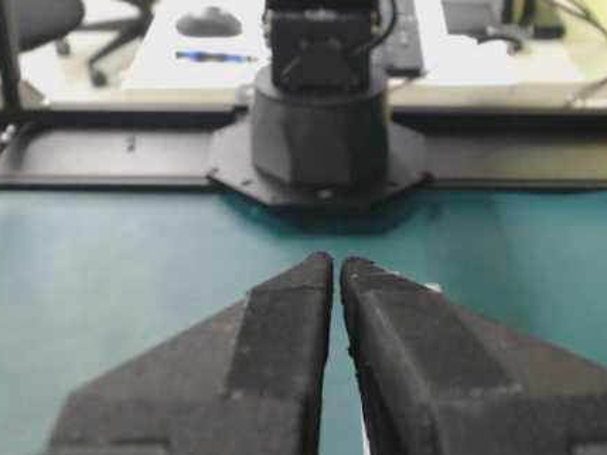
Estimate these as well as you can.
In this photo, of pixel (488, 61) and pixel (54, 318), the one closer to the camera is pixel (54, 318).
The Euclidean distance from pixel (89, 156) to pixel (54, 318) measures 28.2 cm.
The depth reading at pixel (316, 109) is 75.3 cm.
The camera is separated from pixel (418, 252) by 73.5 cm.
